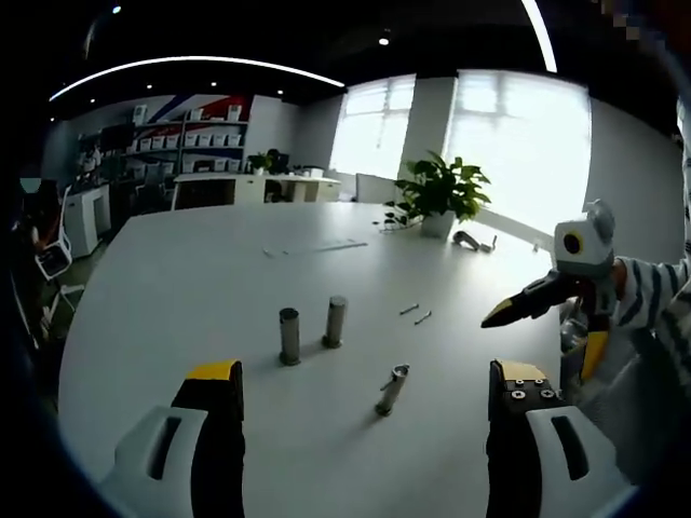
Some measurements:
Give me the range from the camera to point (x=486, y=167). Around 7.0 feet
How far back from the lens is point (x=472, y=233)? Around 4.1 feet
Identify whichever of point (x=370, y=301) and point (x=300, y=186) lies farther from the camera. Point (x=300, y=186)
How far off is point (x=317, y=191) from whoever took this picture? Around 10.3 feet
what is distance of point (x=435, y=334) to the camera Around 1.1 feet
How far away from the viewer does point (x=273, y=421) sit? Around 0.5 feet
how far is it point (x=486, y=167) to point (x=273, y=421) Around 9.0 feet
